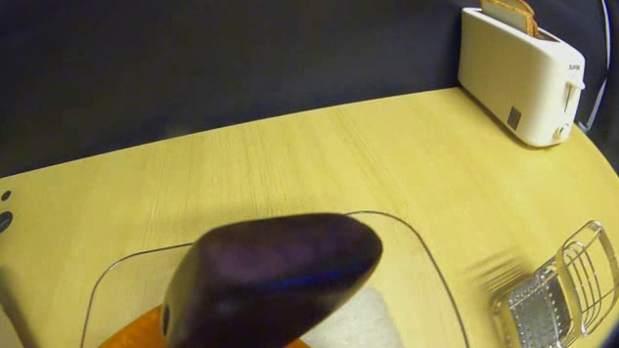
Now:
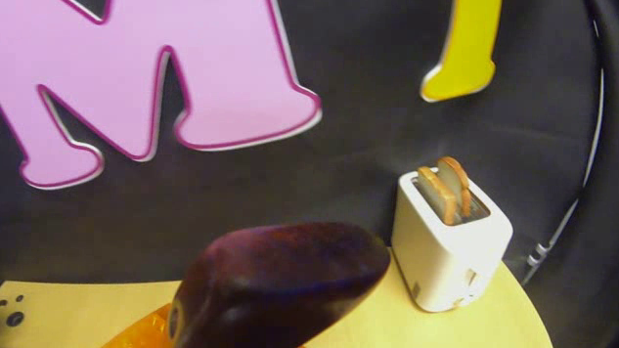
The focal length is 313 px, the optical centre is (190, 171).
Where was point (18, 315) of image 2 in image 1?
[5, 217]
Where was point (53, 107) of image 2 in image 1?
out of view
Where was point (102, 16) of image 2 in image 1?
out of view
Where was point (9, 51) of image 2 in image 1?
out of view
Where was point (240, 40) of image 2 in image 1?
out of view
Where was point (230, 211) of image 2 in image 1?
out of view
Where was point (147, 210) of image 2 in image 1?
out of view
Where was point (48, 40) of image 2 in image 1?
out of view
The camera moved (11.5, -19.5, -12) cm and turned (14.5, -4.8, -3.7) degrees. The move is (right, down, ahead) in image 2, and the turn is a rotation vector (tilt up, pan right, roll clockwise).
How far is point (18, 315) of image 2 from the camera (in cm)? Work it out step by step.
Match in image 1: (5, 217)
Lens distortion: too large to triangulate
Depth by eye ~ 56.8 cm
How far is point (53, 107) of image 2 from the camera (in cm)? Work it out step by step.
Match in image 1: out of view, so can't triangulate
Depth by eye ~ 30.2 cm
